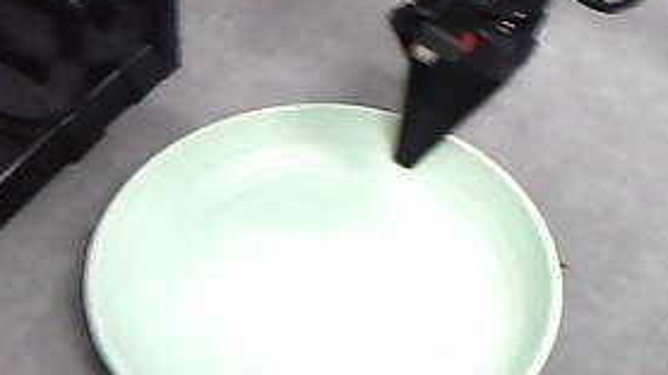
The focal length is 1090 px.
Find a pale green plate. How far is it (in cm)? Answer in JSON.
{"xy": [315, 304], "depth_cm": 48.4}
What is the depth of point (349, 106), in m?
0.561
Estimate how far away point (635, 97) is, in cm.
61.7
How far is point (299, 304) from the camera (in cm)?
48.3
